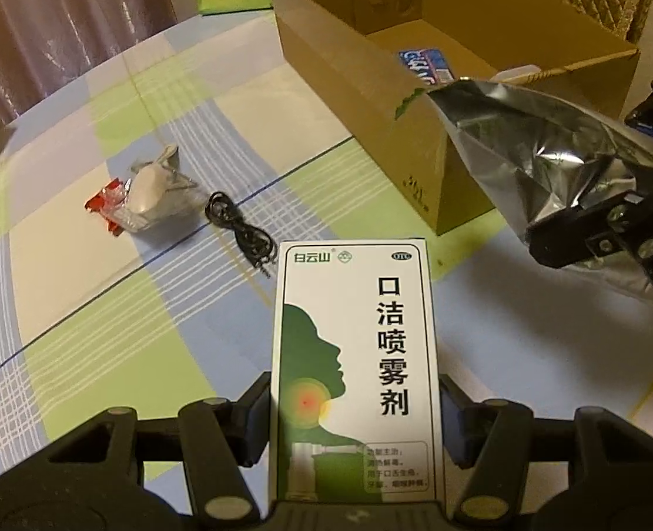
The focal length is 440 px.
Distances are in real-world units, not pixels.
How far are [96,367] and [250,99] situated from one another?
0.34 metres

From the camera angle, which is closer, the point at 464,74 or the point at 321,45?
the point at 321,45

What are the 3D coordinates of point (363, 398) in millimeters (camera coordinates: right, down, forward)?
(11, 42, 134)

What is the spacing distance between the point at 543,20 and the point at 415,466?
0.43 m

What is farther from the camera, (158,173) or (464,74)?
(464,74)

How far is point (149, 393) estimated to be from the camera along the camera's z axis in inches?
11.84

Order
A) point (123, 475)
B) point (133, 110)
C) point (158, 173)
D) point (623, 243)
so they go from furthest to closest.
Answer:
1. point (133, 110)
2. point (158, 173)
3. point (623, 243)
4. point (123, 475)

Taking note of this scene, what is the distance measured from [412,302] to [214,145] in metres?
0.36

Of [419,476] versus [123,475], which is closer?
[123,475]

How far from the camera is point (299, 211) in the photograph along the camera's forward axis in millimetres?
380

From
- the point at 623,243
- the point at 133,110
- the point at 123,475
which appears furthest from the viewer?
the point at 133,110

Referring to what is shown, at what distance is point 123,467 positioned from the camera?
71 millimetres

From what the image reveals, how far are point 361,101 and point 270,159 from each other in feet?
0.36

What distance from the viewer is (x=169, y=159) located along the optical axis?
1.440 ft

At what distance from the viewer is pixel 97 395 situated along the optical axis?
303mm

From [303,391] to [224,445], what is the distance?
56mm

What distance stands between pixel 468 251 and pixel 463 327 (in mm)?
67

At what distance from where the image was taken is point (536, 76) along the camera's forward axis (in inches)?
9.70

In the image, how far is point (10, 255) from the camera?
1.295ft

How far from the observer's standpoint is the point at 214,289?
34.6 cm

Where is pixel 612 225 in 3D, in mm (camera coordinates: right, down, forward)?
(96, -14, 125)

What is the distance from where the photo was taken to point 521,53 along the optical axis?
41.7 cm

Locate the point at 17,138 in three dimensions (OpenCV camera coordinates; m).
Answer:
(-0.474, -0.195, 0.525)
